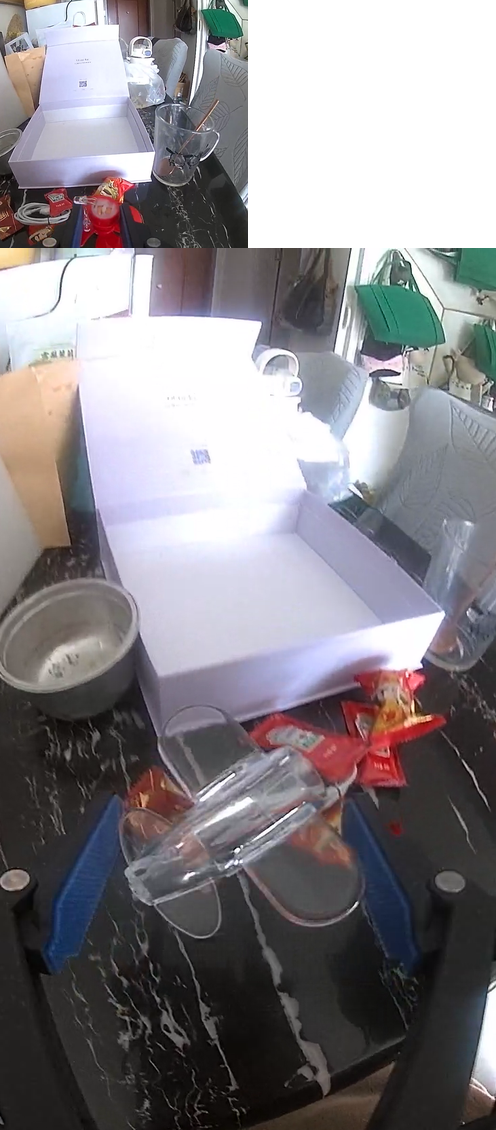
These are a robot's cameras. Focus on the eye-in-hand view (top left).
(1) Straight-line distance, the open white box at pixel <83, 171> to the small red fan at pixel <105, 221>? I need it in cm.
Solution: ~16.7 cm
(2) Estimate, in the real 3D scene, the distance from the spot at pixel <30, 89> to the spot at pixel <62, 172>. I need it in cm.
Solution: ~33.5 cm
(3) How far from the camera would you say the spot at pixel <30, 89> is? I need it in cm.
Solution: ~47.3 cm
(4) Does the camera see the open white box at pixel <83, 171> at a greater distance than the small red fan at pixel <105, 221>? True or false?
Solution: True
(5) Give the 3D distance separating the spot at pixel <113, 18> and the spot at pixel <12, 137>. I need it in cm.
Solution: ~405.9 cm
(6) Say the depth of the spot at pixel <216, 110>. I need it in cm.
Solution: ~53.2 cm
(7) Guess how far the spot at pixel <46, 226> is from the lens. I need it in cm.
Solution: ~17.6 cm
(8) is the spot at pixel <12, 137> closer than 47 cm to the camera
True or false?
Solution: True
